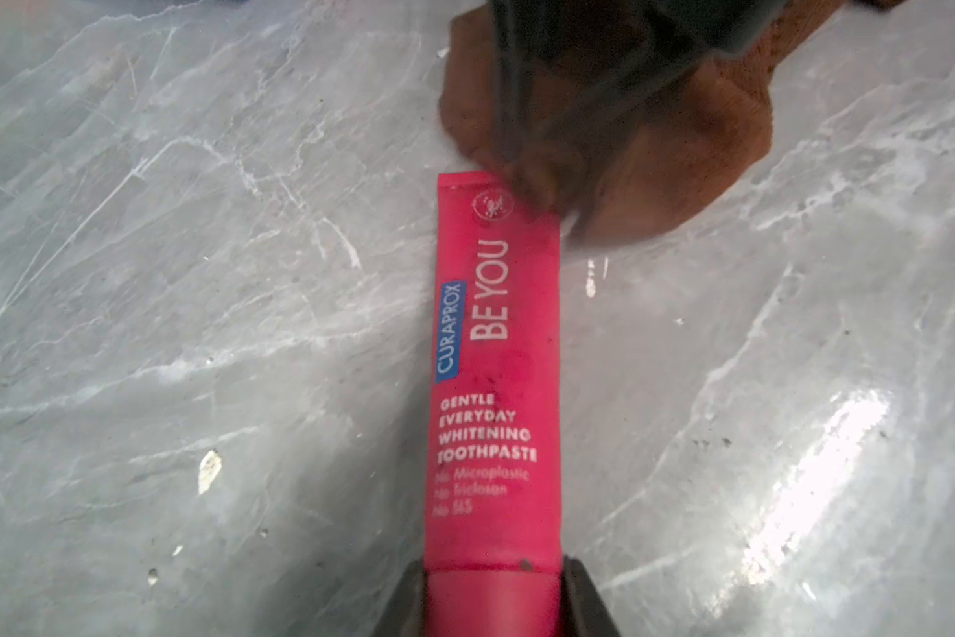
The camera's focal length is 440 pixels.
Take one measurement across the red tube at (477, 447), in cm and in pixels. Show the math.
True size ≈ 3.2 cm
Edge pixels: (429, 447), (559, 447)
Apparent size = 559 − 429 = 130 px
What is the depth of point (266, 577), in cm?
14.1
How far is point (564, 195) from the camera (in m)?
0.139
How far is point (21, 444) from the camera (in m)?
0.172
